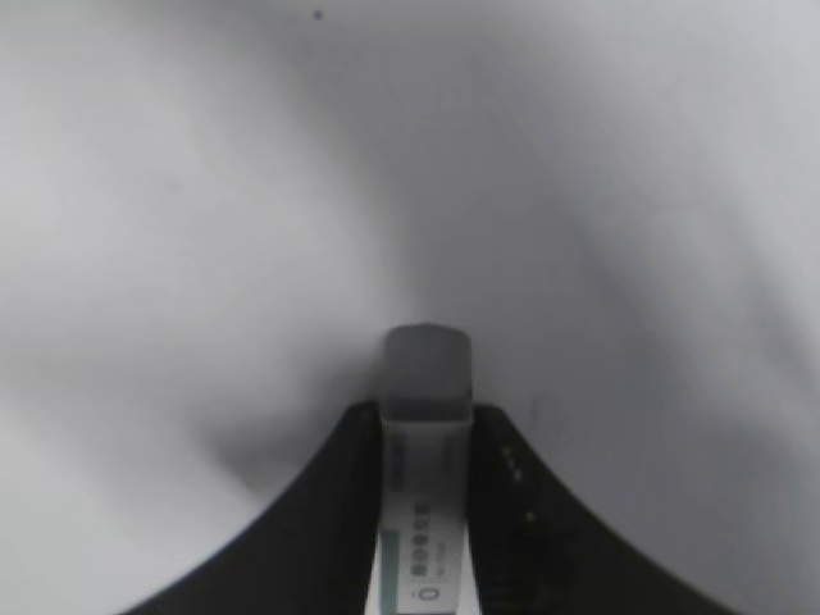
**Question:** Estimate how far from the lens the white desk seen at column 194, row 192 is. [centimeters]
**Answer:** Approx. 10.5 centimeters

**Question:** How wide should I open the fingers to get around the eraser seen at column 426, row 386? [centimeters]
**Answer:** Approx. 1.7 centimeters

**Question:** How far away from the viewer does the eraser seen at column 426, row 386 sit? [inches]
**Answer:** Approx. 4.4 inches

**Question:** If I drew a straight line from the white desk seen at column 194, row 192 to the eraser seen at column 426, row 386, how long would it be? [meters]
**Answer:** Approx. 0.051 meters

